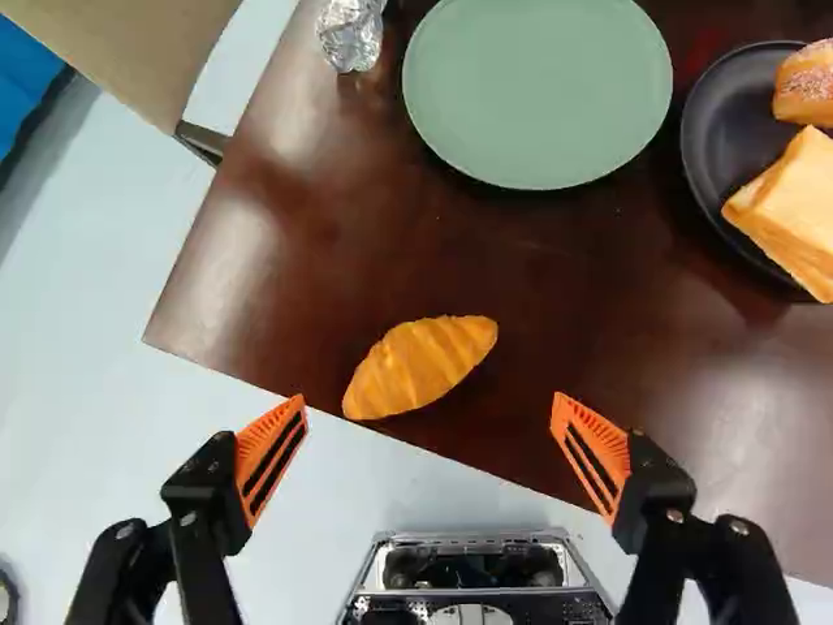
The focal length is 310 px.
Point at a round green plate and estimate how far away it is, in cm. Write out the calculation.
Position in the image: (536, 91)
Opposite edges: (402, 95), (670, 95)
Span in pixels = 670 − 402 = 268 px
Real span ≈ 25.3 cm
Depth = focal length × real span / span in pixels = 310 × 25.3 / 268 = 29.3 cm
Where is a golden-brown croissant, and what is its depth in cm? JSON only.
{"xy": [419, 366], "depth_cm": 23.7}
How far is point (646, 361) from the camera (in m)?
0.267
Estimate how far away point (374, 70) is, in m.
0.334
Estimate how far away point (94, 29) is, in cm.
40.5
